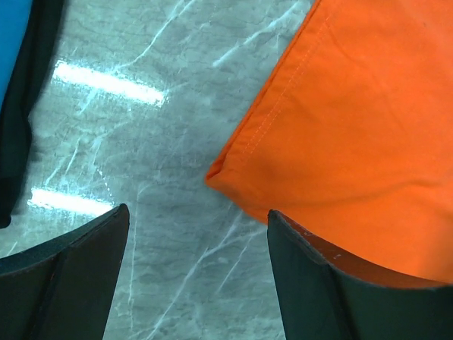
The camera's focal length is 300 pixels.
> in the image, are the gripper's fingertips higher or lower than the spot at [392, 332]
Higher.
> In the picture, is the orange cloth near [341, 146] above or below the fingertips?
Above.
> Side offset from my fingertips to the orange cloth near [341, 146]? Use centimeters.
Right 11.6 centimeters.
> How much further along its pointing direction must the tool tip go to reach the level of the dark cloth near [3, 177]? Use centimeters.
Approximately 3.9 centimeters.
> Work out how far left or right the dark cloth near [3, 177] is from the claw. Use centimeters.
Left 12.8 centimeters.
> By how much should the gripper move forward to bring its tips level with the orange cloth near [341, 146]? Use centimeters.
Approximately 10.0 centimeters.
